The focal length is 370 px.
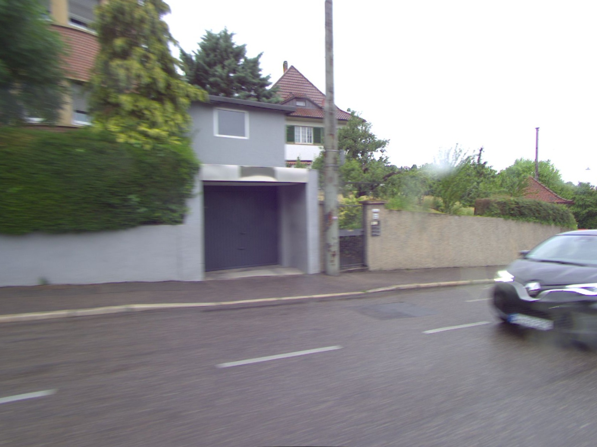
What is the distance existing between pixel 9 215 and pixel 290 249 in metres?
6.38

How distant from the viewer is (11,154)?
6635mm

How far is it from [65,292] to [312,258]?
5.61 meters

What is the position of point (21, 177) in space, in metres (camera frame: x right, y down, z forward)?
(-4.97, -0.79, 6.69)

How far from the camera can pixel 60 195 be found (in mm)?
6976

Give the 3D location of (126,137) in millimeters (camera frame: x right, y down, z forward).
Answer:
(-3567, -1718, 7723)

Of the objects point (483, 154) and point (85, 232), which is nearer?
point (85, 232)

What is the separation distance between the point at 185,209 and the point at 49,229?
2516 millimetres

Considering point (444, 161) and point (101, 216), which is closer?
point (101, 216)

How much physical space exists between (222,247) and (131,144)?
11.6ft

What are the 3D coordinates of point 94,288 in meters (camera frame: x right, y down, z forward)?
(-3.93, 1.22, 7.18)

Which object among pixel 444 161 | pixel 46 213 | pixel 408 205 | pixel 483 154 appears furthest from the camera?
pixel 483 154

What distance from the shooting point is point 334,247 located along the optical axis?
32.2ft

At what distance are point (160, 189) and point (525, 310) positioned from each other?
23.0 feet

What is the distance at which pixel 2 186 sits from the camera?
21.6ft

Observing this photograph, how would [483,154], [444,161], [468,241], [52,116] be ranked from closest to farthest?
[52,116] → [468,241] → [444,161] → [483,154]

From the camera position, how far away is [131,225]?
25.4 feet

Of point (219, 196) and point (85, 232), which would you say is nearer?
point (85, 232)

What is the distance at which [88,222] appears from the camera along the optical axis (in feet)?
23.7

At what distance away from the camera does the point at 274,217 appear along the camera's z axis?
35.3ft

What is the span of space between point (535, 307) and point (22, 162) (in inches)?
350

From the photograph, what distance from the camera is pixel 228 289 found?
7563 mm

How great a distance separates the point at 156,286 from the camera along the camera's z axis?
768 cm
